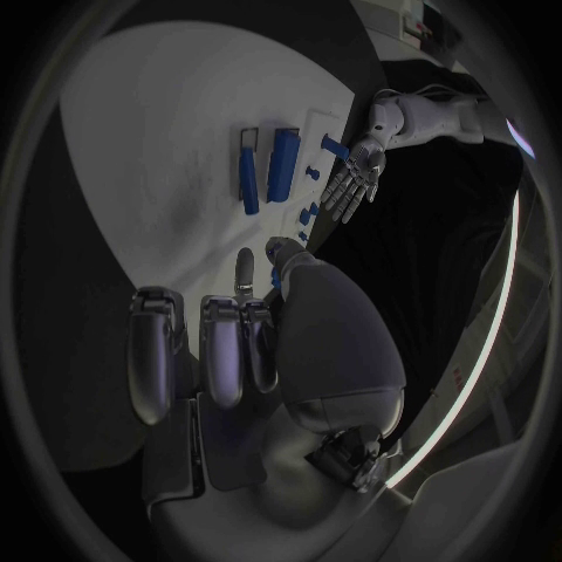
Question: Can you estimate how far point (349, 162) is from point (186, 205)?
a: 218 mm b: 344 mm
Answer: b

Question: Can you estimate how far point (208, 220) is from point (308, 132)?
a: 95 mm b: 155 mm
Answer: b

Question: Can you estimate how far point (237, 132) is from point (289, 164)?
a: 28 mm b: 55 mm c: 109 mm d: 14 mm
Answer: b

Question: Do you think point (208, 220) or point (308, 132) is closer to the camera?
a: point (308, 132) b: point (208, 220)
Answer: b

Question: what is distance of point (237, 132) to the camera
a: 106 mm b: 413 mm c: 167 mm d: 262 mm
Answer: a

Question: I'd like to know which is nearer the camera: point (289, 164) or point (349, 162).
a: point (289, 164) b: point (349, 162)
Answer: a

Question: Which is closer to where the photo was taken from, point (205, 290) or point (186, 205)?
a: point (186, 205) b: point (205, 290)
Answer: a

